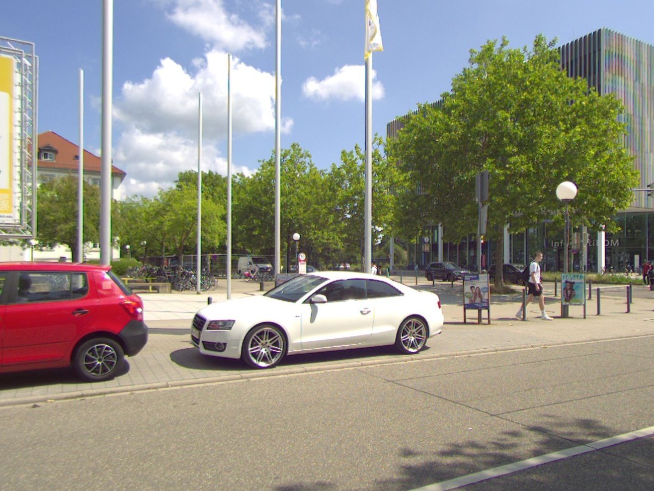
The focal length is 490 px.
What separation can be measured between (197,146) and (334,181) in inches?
549

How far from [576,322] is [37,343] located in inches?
465

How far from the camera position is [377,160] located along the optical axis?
37242mm

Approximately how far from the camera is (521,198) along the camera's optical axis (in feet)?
63.5

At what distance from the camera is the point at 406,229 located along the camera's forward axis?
2440 centimetres

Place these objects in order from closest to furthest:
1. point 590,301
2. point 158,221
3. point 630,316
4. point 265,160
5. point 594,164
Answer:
point 630,316 < point 590,301 < point 594,164 < point 158,221 < point 265,160

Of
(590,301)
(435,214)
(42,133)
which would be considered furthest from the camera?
(42,133)

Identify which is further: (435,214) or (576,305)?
(435,214)

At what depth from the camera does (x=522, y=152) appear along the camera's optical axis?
2098cm

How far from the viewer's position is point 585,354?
8163 millimetres

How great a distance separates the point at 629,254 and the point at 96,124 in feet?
239

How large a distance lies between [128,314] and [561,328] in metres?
9.53

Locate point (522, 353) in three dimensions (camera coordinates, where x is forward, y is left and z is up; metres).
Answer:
(8.30, -3.37, -1.78)

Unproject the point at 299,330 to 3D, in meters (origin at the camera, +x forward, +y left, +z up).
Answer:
(7.62, 0.42, -1.27)

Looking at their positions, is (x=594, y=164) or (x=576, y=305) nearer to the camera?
(x=576, y=305)

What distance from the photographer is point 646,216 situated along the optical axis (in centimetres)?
6425

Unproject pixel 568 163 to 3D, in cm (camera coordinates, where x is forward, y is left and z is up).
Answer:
(1898, -946, 307)

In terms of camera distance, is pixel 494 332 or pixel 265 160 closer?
pixel 494 332

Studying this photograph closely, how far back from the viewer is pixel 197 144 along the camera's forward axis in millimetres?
25590

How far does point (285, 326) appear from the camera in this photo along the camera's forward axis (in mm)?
7486

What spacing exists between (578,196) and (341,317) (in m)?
15.6

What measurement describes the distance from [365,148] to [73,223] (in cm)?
2046

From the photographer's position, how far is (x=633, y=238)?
65.2 metres
